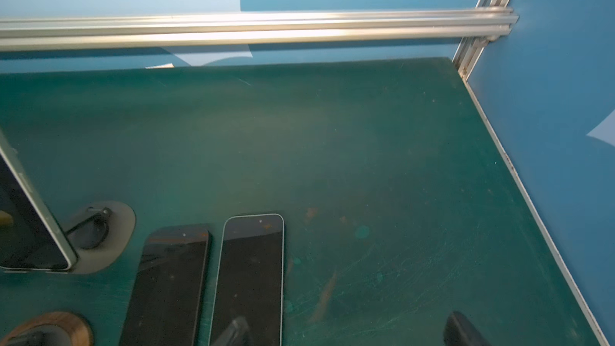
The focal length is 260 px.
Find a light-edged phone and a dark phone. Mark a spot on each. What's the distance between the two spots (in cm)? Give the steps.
Light-edged phone: pixel (250, 289), depth ≈ 27.9 cm
Dark phone: pixel (162, 309), depth ≈ 26.6 cm
Gap in the image plane ≈ 8.7 cm
Depth gap = 27.9 − 26.6 = 1.3 cm
Total distance = √(gap in the image plane² + depth gap²) = √(8.7² + 1.3²) = 8.8 cm
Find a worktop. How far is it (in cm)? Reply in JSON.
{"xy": [389, 169], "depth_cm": 37.2}
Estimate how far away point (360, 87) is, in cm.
45.3
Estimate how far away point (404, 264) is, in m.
0.306
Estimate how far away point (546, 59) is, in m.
0.369
